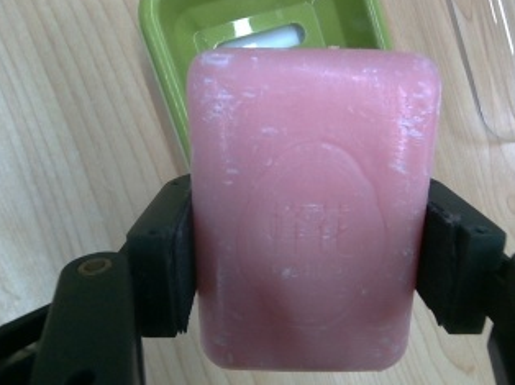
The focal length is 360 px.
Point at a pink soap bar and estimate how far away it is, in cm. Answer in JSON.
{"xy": [312, 120], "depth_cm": 6.3}
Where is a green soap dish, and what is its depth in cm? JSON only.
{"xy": [194, 22], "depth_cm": 14.6}
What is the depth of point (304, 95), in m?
0.06
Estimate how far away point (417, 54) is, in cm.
6.4
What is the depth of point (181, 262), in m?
0.07
